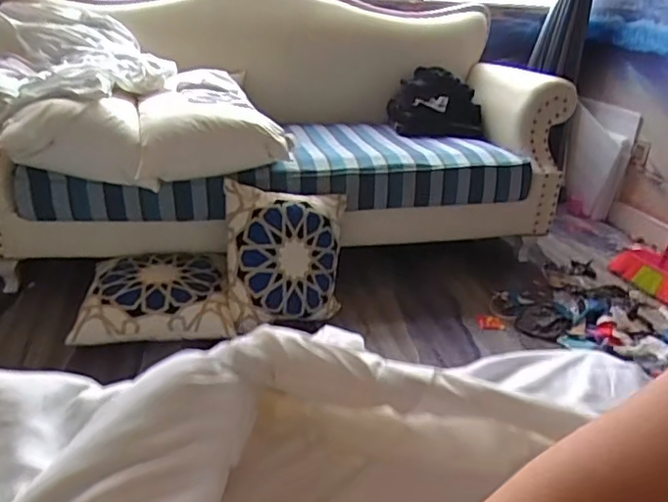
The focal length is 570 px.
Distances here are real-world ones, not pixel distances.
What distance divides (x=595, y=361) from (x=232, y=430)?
468mm

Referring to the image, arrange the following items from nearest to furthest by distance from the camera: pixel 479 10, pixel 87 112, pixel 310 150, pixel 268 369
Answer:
pixel 268 369
pixel 87 112
pixel 310 150
pixel 479 10

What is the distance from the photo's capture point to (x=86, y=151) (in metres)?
1.47

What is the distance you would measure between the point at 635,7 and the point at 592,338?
1.62 metres

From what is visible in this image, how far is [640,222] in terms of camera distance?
7.206 ft

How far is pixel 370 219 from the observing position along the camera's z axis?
1739 mm

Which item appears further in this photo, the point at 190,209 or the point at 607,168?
the point at 607,168

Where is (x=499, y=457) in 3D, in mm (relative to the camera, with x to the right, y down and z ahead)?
(143, 178, 494)

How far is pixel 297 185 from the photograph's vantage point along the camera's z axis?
166.1 centimetres

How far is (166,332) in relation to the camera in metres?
1.45

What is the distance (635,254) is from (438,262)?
695 mm

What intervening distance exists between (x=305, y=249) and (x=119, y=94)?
2.441 ft

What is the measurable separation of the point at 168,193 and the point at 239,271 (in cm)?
31.2

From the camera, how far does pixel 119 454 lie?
14.28 inches

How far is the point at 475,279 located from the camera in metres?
1.95

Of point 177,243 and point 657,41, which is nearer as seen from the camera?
point 177,243

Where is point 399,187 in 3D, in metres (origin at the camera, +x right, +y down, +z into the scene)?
(0.199, -0.193, 1.745)

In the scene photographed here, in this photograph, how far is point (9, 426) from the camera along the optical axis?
0.46m

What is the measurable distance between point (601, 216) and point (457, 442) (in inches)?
85.76

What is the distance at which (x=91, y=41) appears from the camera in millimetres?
1900

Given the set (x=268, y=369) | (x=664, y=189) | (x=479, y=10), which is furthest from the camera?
(x=479, y=10)

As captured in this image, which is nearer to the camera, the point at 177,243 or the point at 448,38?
the point at 177,243

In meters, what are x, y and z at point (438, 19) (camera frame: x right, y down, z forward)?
(0.439, -0.975, 2.405)
